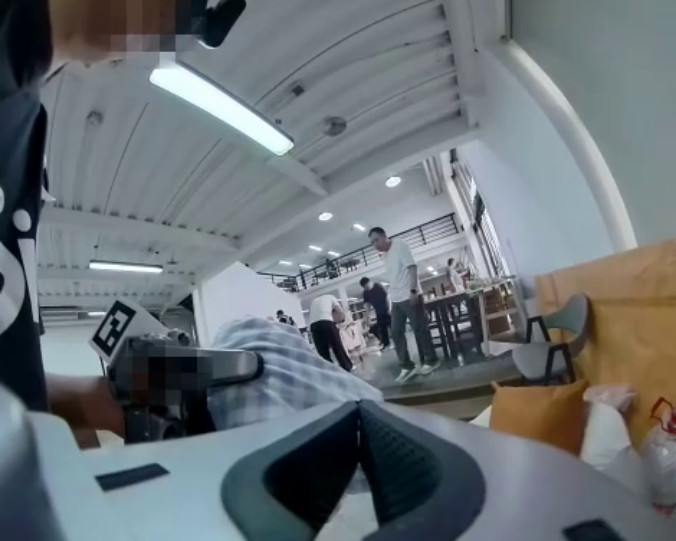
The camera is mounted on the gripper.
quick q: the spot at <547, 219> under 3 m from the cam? yes
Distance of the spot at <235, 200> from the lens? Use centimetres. I'd say 269.7 cm.
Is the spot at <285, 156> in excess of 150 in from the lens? no
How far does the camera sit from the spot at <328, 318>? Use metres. Its depth is about 2.950 m.
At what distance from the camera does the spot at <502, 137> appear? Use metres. Depth: 1.482 m.
